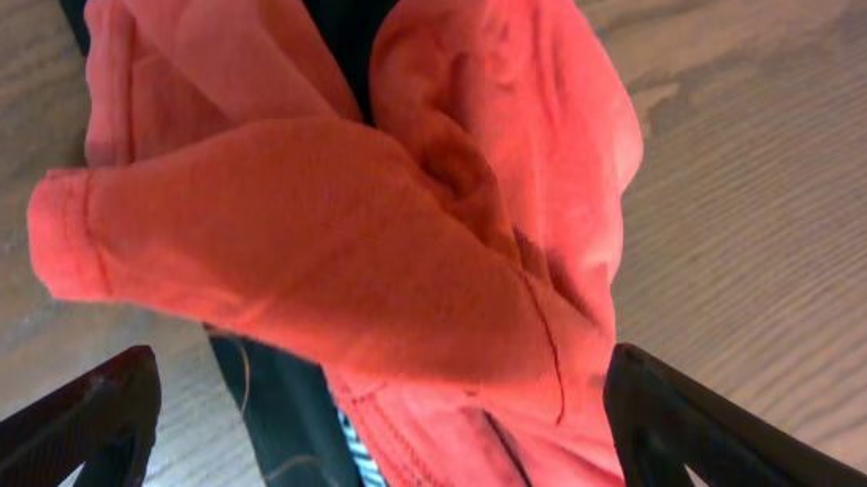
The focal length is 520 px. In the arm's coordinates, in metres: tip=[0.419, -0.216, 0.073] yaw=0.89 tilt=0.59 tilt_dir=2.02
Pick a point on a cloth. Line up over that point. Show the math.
Cloth: at (400, 248)
Spot straight below the gripper: (346, 358)
Gap right in the image: about 0.011 m
Gap up in the image: about 0.026 m
Image right, in the arm's axes = (cos(yaw), sin(yaw)) = (cos(0.89), sin(0.89)) = (0.629, 0.777)
Image up, in the arm's axes = (-sin(yaw), cos(yaw)) = (-0.777, 0.629)
Move = gap right * image right + gap up * image up = 0.011 * (0.629, 0.777) + 0.026 * (-0.777, 0.629) = (-0.013, 0.025) m
New position = tip + move = (0.419, -0.216) + (-0.013, 0.025) = (0.406, -0.191) m
Distance to move = sqrt((-0.013)^2 + 0.025^2) = 0.028 m
Lined up to begin with (within 0.02 m)? 0.028 >= 0.02, so no
